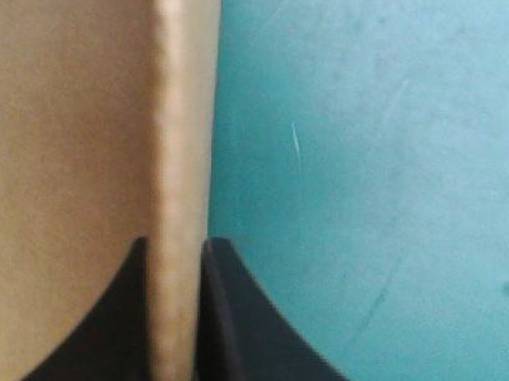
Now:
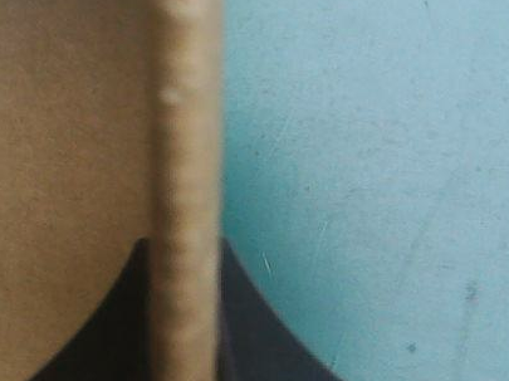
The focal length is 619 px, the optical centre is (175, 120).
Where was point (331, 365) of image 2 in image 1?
[364, 294]
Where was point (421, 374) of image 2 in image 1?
[506, 318]
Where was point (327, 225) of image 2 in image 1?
[392, 77]
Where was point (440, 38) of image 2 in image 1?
out of view
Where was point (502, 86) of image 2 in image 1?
out of view
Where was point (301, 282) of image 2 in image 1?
[333, 167]
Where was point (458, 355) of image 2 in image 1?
out of view
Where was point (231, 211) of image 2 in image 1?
[228, 42]
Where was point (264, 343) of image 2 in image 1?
on the gripper
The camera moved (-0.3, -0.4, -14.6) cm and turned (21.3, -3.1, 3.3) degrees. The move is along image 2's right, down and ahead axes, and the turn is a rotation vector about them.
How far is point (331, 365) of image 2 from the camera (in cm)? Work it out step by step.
Same point in image 1: (364, 294)
Lens distortion: small
Corrected for the turn = (364, 294) rotated by (-21.3, 3.1, -3.3) degrees = (464, 578)
Parallax in y = 578 - 365 = 213 px
Pixels from centre = 578 - 120 = 458 px
Depth = (focal length * move down - pixels from centre * move ahead) / parallax = (619 * (-0.4) - 458 * (-14.6)) / 213 = (-247.6 - (-6686.8)) / 213 = 6439.2 / 213 = 30.2 cm
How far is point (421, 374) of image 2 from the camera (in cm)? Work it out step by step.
Same point in image 1: (506, 318)
Lens distortion: small
Corrected for the turn = (506, 318) rotated by (-21.3, 3.1, -3.3) degrees = (653, 608)
Parallax in y = 608 - 374 = 234 px
Pixels from centre = 608 - 120 = 488 px
Depth = (focal length * move down - pixels from centre * move ahead) / parallax = (619 * (-0.4) - 488 * (-14.6)) / 234 = (-247.6 - (-7124.8)) / 234 = 6877.2 / 234 = 29.4 cm
